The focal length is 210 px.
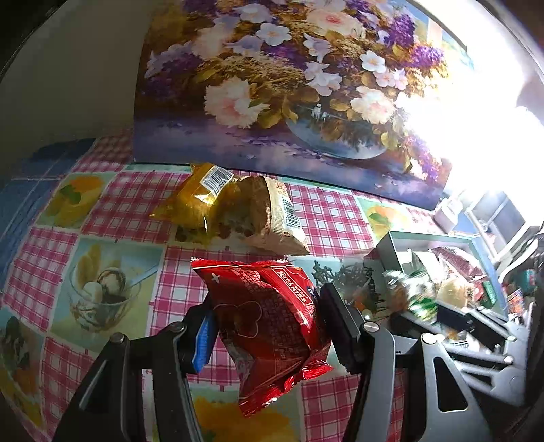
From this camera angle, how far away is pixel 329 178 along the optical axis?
0.313 meters

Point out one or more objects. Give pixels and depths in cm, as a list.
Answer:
- yellow packet (197, 200): 18.7 cm
- flower painting (289, 85): 22.9 cm
- beige packet (272, 218): 18.8 cm
- red snack packet (269, 326): 8.7 cm

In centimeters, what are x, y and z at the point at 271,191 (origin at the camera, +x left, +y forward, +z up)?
(-0.1, 20.4, 4.1)

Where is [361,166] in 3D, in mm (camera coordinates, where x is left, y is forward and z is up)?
(-147, 303, 108)

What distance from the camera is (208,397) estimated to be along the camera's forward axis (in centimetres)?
11.6

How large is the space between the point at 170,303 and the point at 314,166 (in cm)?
26.5

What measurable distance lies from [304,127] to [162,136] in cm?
20.8

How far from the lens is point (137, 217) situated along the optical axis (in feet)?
0.675

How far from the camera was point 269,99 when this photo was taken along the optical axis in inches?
9.41

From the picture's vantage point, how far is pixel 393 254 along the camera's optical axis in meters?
0.211

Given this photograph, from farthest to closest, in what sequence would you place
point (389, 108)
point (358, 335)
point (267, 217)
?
point (389, 108) > point (267, 217) > point (358, 335)

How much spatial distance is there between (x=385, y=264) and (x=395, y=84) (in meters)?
0.278

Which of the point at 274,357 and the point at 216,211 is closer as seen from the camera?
the point at 274,357

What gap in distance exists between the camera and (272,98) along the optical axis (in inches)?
9.40

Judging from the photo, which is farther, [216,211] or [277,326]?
[216,211]

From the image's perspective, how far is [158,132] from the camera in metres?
0.246

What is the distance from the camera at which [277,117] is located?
0.837ft

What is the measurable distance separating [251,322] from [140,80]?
33.3 cm
